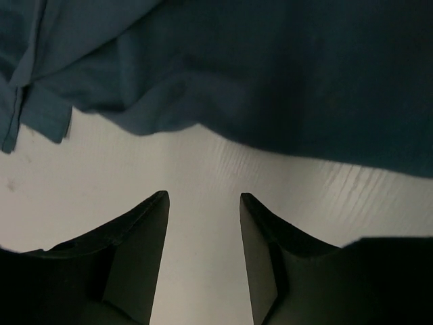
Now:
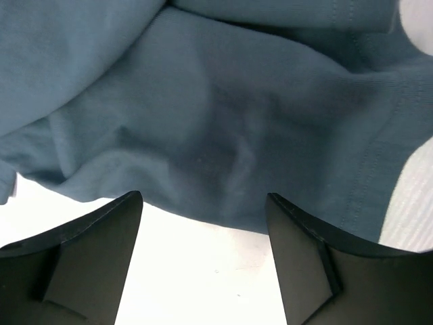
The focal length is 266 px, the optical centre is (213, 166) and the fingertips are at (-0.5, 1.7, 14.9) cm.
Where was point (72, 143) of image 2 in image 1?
[137, 68]
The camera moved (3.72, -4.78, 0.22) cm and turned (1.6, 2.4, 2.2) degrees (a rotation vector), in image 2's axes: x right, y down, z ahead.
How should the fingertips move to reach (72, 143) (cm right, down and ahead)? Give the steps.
In image 1: (137, 68)
Lens distortion: small
Without the rotation = (137, 68) rotated by (-1.6, -2.4, -2.2) degrees = (122, 78)
Disparity in y = 78 − 143 = -65 px
Pixels from centre = 78 − 166 = -88 px
Depth = (focal length × move down − pixels from centre × move ahead) / disparity = (266 × (-4.78) − (-88) × 0.22) / (-65) = (-1271.48 − (-19.36)) / (-65) = -1252.12 / (-65) = 19.3 cm
Right of the camera = (x − centre x) × depth / focal length = (72 − 213) × 19.3 / 266 = -10.2 cm
Down from the camera = (y − centre y) × depth / focal length = (143 − 166) × 19.3 / 266 = -1.7 cm
From the fingertips = (right, down, depth) − fingertips = (-10.2, -1.7, 19.3) − (-0.5, 1.7, 14.9) = (-9.7, -3.4, 4.4) cm
Between the fingers? no
